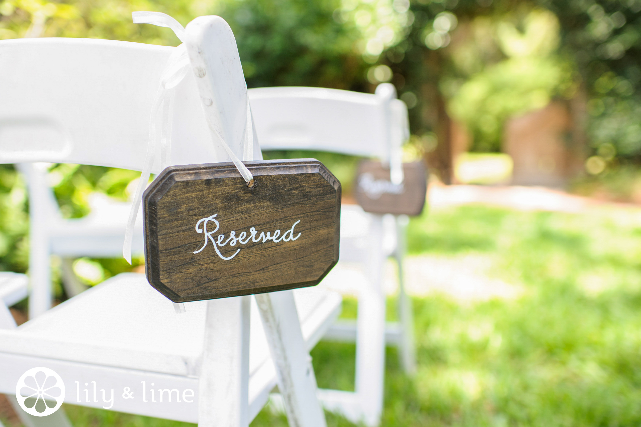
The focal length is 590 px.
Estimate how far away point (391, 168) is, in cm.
137.2
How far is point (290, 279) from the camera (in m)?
0.64
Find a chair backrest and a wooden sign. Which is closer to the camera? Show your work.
Chair backrest: at (331, 119), depth ≈ 138.6 cm
Wooden sign: at (241, 228), depth ≈ 60.3 cm
Comparison: 60.3 < 138.6
Answer: wooden sign
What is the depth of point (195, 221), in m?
0.58
